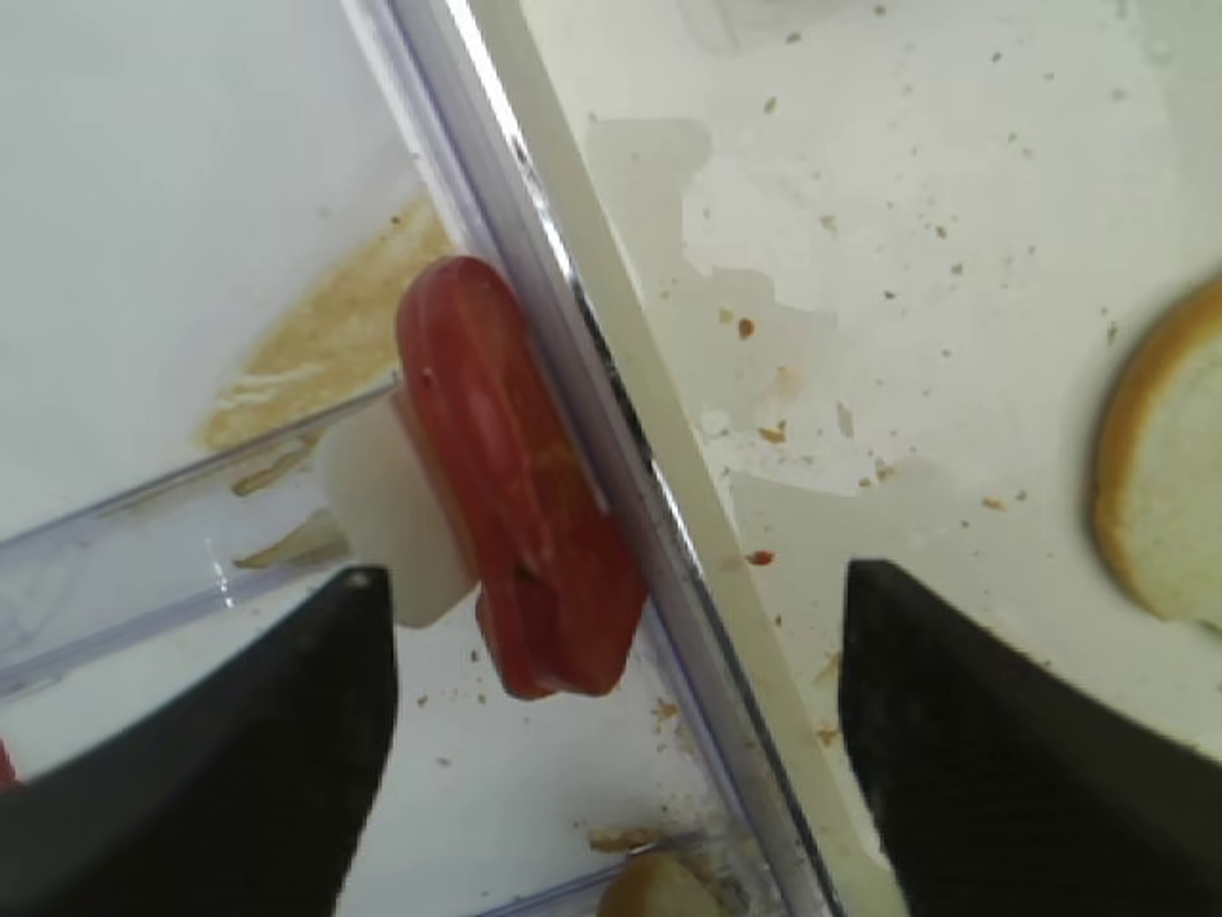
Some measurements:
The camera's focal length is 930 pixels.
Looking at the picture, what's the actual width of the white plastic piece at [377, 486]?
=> 1.7 cm
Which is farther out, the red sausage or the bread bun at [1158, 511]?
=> the bread bun
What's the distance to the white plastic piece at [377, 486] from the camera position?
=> 15.8 cm
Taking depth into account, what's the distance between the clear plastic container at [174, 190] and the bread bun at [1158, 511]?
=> 21.8 cm
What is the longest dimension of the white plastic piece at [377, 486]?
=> 3.8 cm
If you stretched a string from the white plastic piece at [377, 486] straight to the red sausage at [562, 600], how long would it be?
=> 3.9 cm
